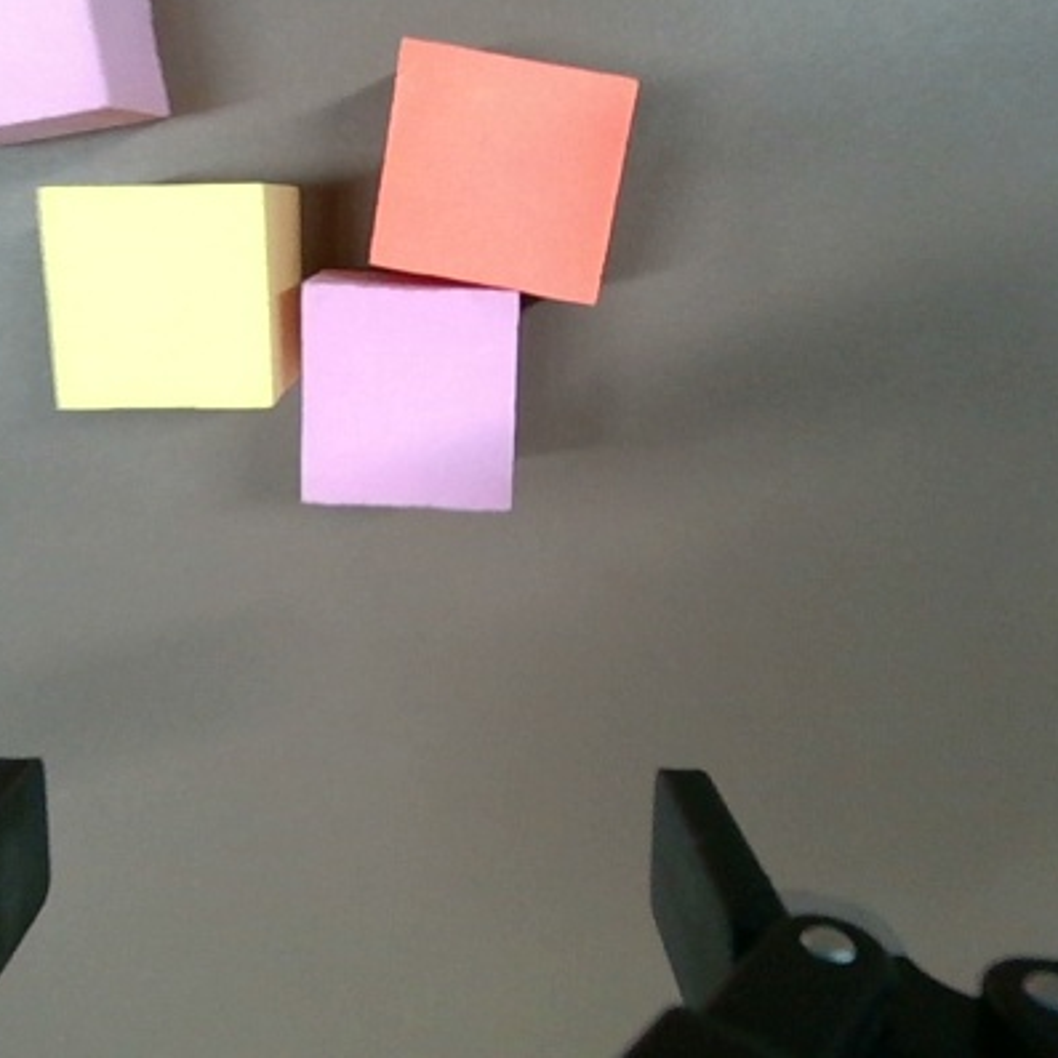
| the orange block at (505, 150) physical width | 6.2 centimeters |
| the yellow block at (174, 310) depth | 28.1 centimeters |
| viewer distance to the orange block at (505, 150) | 27.3 centimeters |
